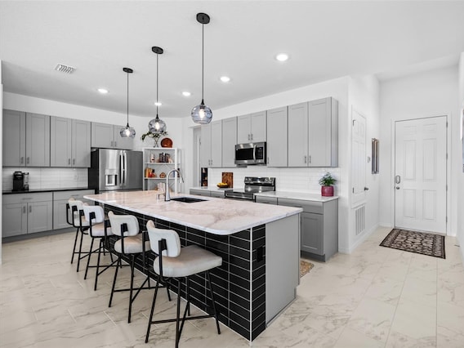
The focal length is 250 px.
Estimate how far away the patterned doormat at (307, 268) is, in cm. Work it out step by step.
Edges: (301, 259), (301, 277)
Real size ≈ 23.9 cm
Apparent size = 277 - 259 = 18 px
Distance = focal length * real size / apparent size = 250 * 23.9 / 18 = 331.9 cm
